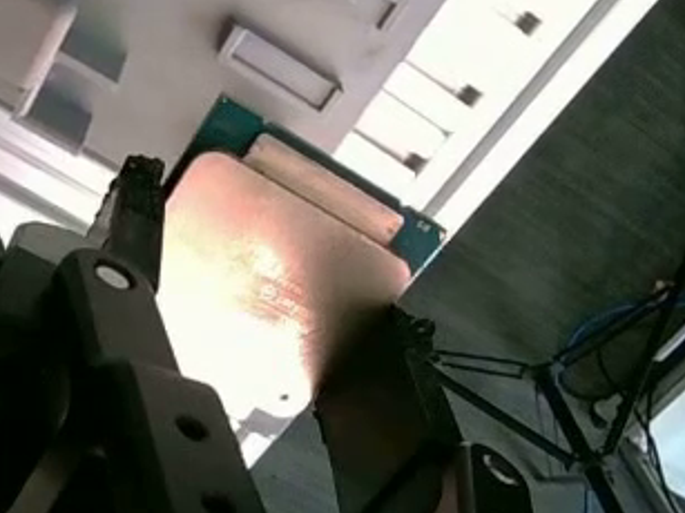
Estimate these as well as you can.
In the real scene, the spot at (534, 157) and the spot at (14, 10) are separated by 1.199 m, point to point.
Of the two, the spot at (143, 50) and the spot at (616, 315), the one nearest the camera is the spot at (143, 50).
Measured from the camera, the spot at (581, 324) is 1.550 m away.
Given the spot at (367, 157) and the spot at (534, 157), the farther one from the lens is the spot at (534, 157).
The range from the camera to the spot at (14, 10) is 0.252 m.
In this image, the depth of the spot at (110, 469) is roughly 0.081 m.
